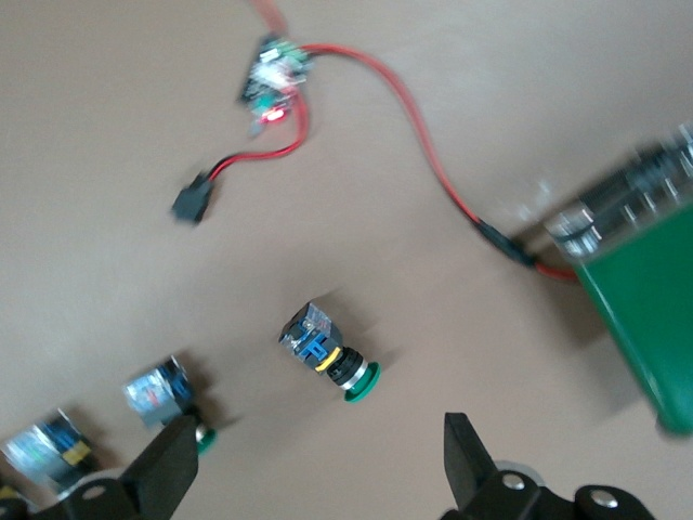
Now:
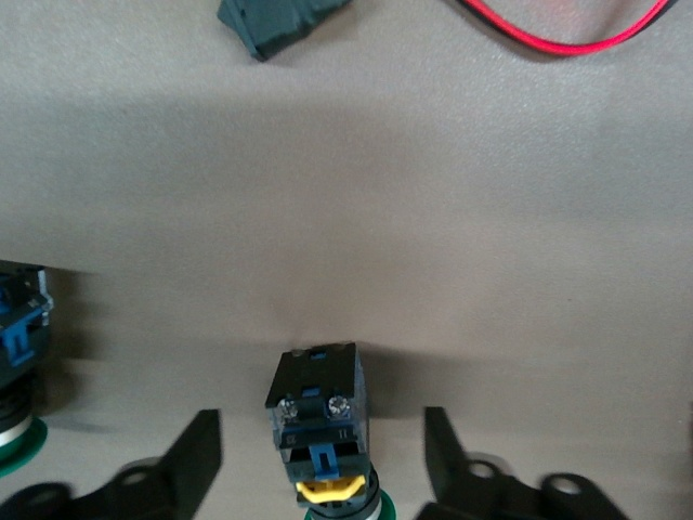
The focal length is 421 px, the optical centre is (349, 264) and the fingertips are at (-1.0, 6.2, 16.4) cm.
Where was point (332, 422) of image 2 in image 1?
[308, 331]
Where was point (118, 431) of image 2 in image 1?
[245, 415]
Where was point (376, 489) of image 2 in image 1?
[356, 355]
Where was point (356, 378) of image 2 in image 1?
[312, 312]
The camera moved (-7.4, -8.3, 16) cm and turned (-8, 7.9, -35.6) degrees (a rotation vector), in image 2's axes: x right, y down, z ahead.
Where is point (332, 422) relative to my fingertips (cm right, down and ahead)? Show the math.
Match in image 1: (308, 331)
Lens distortion: small
With the camera's turn undone = (308, 331) rotated by (8, -7.9, 35.6) degrees = (238, 222)
Parallax in y = 222 - 422 = -200 px
Pixels from centre = 222 - 264 = -42 px
Depth = (focal length × move down - pixels from centre × move ahead) / parallax = (421 × (-8.3) - (-42) × 16) / (-200) = (-3494.3 - (-672)) / (-200) = -2822.3 / (-200) = 14.1 cm
Right of the camera = (x - centre x) × depth / focal length = (332 - 349) × 14.1 / 421 = -0.6 cm
Down from the camera = (y - centre y) × depth / focal length = (422 - 264) × 14.1 / 421 = 5.3 cm
From the fingertips = (right, down, depth) - fingertips = (-0.6, 5.3, 14.1) - (-1.0, 6.2, 16.4) = (0.4, -0.9, -2.3) cm
Would closing now pinch that exact spot? maybe
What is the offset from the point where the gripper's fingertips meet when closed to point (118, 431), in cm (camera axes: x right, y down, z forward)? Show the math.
Match in image 1: (245, 415)
Lens distortion: small
With the camera's turn undone = (245, 415) rotated by (8, -7.9, 35.6) degrees = (134, 254)
Parallax in y = 254 - 431 = -177 px
Pixels from centre = 254 - 264 = -10 px
Depth = (focal length × move down - pixels from centre × move ahead) / parallax = (421 × (-8.3) - (-10) × 16) / (-177) = (-3494.3 - (-160)) / (-177) = -3334.3 / (-177) = 18.8 cm
Right of the camera ≈ -10.5 cm
Down from the camera ≈ 7.5 cm
From the fingertips = (right, down, depth) - fingertips = (-10.5, 7.5, 18.8) - (-1.0, 6.2, 16.4) = (-9.5, 1.3, 2.4) cm
Would closing now pinch that exact spot? no
